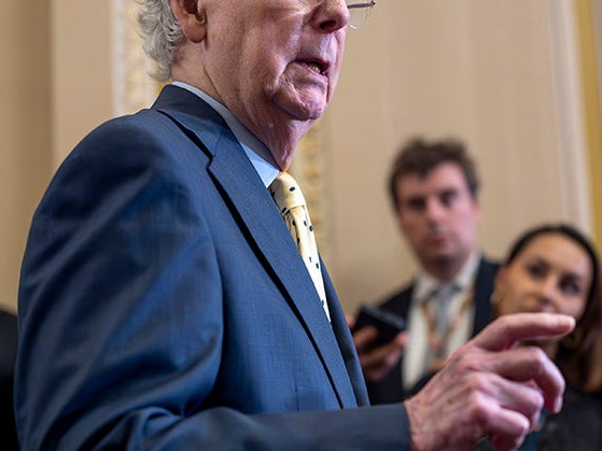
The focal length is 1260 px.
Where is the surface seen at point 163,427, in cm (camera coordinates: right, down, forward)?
(-14, 21, 134)

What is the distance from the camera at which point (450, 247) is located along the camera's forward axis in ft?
13.7

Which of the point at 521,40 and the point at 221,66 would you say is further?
the point at 521,40

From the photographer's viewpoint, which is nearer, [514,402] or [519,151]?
[514,402]

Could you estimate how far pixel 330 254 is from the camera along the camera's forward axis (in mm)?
4742

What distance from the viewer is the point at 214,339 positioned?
4.76 ft

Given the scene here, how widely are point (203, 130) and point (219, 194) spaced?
13 centimetres

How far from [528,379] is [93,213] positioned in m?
0.54

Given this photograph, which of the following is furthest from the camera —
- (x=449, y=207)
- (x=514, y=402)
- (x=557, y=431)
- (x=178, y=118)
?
(x=449, y=207)

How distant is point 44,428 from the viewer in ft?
4.60

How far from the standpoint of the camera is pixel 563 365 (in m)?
3.56

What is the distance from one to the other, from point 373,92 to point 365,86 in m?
0.04

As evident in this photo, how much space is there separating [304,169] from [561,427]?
1.74 meters

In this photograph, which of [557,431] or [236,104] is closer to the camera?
[236,104]

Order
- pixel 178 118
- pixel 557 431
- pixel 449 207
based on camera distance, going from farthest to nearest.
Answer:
pixel 449 207, pixel 557 431, pixel 178 118

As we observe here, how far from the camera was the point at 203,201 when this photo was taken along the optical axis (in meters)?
1.54

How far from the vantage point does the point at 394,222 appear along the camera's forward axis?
4.76 meters

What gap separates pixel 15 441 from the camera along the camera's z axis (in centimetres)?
379

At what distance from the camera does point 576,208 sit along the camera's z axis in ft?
15.8

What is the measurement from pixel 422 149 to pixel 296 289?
278 cm

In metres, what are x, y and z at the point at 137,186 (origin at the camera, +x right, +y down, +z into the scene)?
(-0.19, -0.05, 1.49)

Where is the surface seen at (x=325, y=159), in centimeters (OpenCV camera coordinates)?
(9, -25, 481)

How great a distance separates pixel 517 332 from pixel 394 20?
11.8 feet
